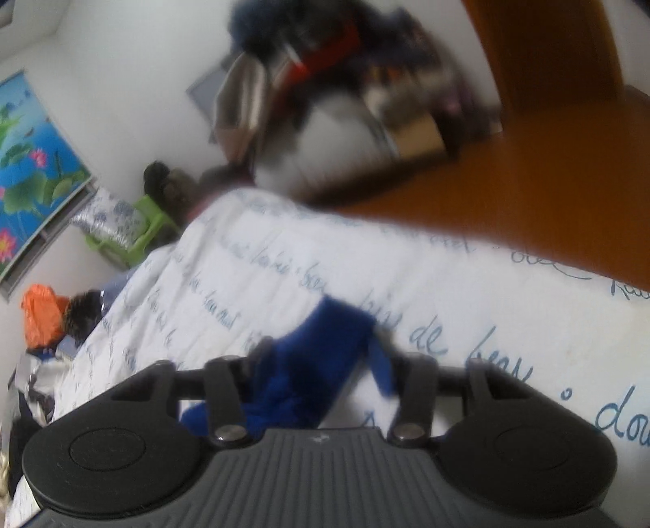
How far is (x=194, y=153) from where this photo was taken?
2.052 m

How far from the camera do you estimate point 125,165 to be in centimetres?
205.0

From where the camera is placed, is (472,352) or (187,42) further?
(187,42)

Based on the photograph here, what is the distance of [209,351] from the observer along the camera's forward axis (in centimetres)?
23.1

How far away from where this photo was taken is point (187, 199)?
2149mm

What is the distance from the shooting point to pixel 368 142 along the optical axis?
1163 millimetres

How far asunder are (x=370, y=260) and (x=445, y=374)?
11.9 centimetres

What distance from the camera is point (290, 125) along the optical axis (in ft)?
3.728

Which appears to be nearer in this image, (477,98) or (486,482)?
(486,482)

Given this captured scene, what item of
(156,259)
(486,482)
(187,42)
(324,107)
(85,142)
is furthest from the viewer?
(85,142)

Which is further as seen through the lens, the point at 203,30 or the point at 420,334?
the point at 203,30

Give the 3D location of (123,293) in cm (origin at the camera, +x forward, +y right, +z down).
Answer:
(45.7, -35.9, 3.5)

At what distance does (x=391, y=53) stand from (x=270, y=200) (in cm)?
102.1

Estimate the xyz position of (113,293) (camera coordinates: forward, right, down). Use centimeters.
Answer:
(57.3, -48.2, 4.5)

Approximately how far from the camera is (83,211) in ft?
5.483

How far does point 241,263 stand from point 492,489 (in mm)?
297

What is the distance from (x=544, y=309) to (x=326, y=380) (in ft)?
0.345

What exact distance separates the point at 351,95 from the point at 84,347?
3.948ft

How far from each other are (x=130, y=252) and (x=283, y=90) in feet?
4.681

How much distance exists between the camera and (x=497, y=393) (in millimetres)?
74

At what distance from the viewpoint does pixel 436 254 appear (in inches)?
6.58

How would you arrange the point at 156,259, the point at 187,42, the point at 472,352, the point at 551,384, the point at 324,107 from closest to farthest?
the point at 551,384 → the point at 472,352 → the point at 156,259 → the point at 324,107 → the point at 187,42

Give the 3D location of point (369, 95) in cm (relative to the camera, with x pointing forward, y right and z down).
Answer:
(103.5, 18.4, -70.6)
